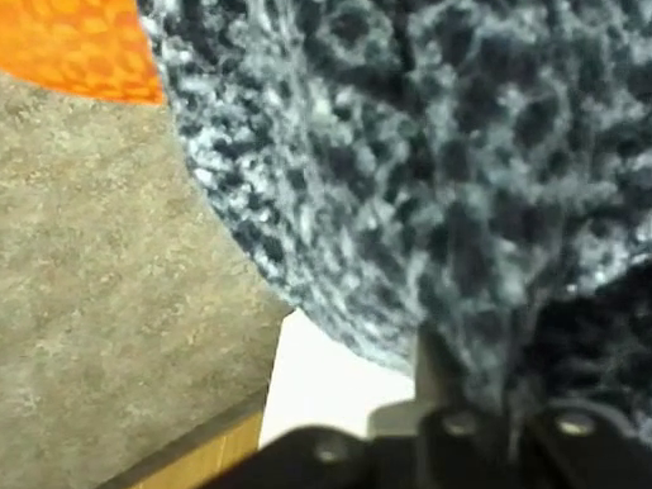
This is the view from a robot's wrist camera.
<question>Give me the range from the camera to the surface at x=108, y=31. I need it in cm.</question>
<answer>35.4 cm</answer>
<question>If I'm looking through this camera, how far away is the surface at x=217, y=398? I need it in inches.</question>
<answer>87.1 in</answer>
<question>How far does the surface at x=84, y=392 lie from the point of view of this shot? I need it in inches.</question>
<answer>89.4 in</answer>
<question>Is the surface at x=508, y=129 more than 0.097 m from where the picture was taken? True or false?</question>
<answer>True</answer>
